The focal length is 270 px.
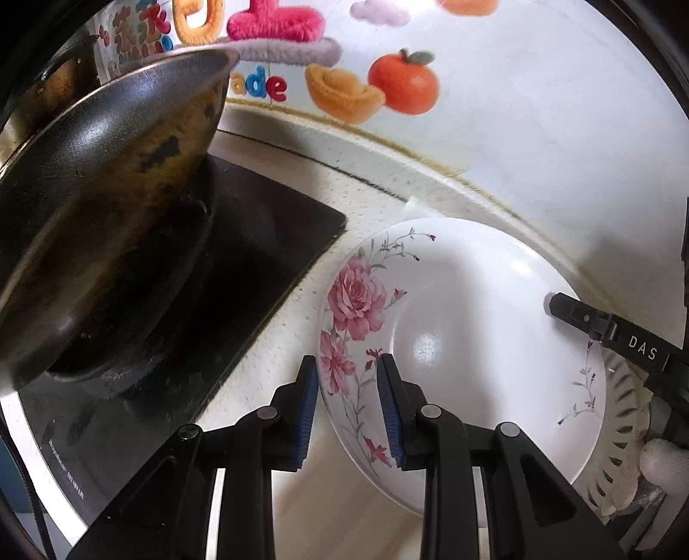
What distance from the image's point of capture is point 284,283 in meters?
0.196

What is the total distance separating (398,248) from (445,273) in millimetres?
37

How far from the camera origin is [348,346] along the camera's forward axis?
13.1 centimetres

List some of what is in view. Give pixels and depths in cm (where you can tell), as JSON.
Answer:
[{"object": "black wok", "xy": [107, 206]}, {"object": "black stove", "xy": [258, 267], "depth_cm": 19.8}]

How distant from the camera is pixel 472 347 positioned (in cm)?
15.3

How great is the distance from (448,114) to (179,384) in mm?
293

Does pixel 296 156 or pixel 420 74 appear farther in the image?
pixel 296 156

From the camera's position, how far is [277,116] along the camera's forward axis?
24.5 centimetres

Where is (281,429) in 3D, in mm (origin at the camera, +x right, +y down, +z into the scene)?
(-19, 40, 67)

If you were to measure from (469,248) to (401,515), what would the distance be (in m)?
0.187

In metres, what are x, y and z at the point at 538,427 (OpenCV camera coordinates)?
(0.127, 0.091, 0.126)

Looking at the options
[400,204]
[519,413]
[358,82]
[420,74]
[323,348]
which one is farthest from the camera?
[400,204]

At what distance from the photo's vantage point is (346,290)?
135mm

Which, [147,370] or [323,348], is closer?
[323,348]

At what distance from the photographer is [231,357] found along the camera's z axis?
0.543 ft

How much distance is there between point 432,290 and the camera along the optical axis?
0.163 m

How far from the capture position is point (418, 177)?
0.756ft

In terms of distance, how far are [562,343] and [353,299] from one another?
15.4 cm
